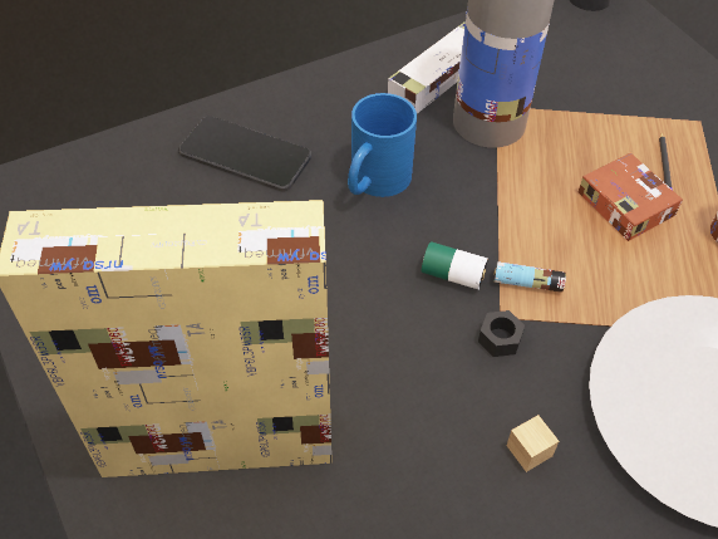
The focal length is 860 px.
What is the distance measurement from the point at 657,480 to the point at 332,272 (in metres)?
0.371

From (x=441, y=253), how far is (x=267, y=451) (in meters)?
0.268

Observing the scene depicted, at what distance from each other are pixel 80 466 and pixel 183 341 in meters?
0.239

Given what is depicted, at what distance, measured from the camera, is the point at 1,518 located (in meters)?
1.420

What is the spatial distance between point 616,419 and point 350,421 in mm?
241

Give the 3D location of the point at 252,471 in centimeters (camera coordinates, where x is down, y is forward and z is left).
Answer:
(17.6, 75.6, 9.2)

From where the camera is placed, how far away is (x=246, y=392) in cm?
65.3

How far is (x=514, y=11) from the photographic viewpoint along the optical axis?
2.801 feet

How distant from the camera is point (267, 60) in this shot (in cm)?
212.5

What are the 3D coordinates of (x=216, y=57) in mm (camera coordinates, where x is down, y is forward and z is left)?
(-520, 2130, 348)

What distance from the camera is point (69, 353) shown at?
1.954 feet

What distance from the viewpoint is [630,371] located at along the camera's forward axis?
80.9 centimetres

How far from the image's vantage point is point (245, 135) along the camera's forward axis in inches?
39.34

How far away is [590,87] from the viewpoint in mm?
1072

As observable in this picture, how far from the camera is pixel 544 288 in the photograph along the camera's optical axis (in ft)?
2.846

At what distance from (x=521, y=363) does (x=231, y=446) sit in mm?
287

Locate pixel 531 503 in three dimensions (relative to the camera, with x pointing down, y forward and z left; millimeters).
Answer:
(202, 740, -149)
